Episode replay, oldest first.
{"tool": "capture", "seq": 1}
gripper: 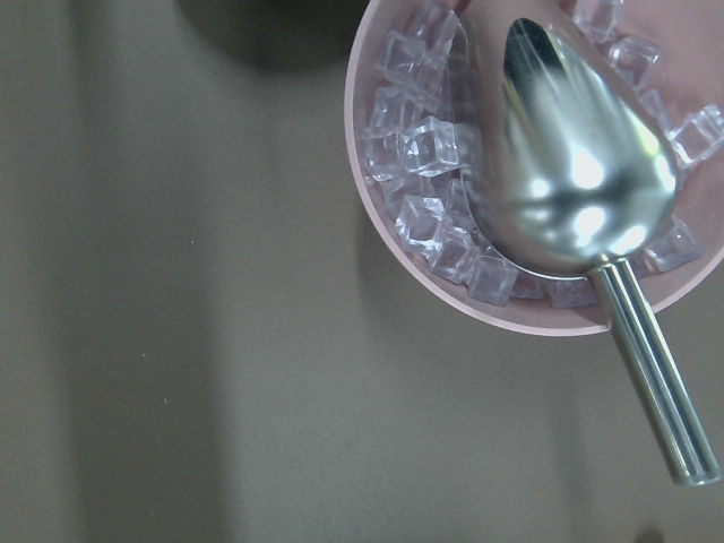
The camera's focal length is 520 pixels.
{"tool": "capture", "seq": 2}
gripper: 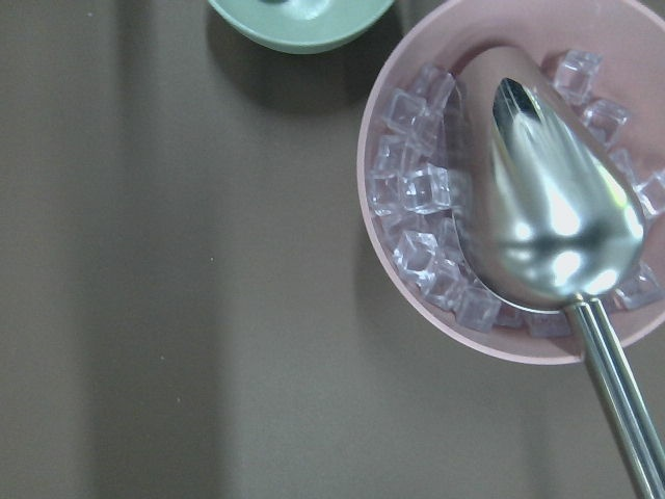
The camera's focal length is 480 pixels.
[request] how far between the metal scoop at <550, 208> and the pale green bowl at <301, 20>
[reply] About 209 mm
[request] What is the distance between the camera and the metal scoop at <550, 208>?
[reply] About 244 mm
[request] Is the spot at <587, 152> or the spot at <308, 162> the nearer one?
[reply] The spot at <587, 152>
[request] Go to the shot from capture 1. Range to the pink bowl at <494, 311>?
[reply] About 247 mm
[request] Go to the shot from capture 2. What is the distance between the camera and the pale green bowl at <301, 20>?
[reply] About 331 mm
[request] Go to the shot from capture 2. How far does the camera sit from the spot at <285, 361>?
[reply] About 336 mm
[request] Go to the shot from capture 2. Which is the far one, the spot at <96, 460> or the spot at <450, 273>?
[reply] The spot at <96, 460>
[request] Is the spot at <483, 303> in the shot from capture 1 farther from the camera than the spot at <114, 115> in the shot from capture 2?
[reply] No
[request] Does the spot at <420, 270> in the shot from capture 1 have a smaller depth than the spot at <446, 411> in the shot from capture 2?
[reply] Yes
